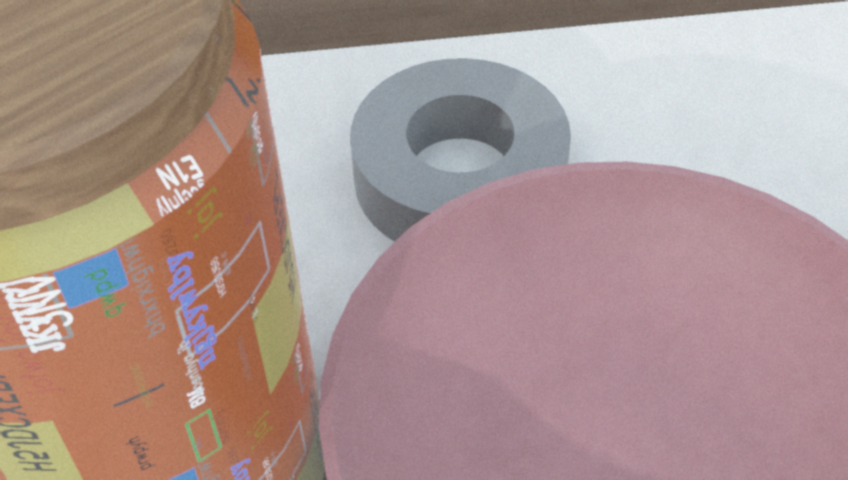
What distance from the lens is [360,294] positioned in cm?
28.8

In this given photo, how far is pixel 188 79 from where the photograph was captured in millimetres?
173

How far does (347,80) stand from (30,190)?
23.3 centimetres

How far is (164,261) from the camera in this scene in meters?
0.183

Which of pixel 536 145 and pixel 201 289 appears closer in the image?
pixel 201 289

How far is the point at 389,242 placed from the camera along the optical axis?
345 millimetres

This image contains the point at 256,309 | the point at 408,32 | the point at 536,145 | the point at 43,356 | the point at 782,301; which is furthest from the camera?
the point at 408,32

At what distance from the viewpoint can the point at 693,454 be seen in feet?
0.964

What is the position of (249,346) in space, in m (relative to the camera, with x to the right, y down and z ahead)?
(-0.032, 0.020, 0.218)

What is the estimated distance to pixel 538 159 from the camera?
13.33 inches

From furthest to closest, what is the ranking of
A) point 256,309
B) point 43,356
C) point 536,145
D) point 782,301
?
point 536,145
point 782,301
point 256,309
point 43,356

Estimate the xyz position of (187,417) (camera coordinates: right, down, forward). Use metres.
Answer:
(-0.043, 0.032, 0.214)

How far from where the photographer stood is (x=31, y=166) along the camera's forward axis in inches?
6.31

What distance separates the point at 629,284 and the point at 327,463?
0.105 meters

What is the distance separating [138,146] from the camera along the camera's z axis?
0.170m

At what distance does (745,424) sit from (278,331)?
13.4cm

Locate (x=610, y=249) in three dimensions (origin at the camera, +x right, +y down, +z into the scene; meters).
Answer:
(0.051, 0.003, 0.320)

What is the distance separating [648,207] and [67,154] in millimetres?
190

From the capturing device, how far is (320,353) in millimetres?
320

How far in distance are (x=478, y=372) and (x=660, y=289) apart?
55 millimetres

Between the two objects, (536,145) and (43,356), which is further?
(536,145)

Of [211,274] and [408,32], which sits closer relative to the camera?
[211,274]

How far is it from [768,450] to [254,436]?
5.29 inches
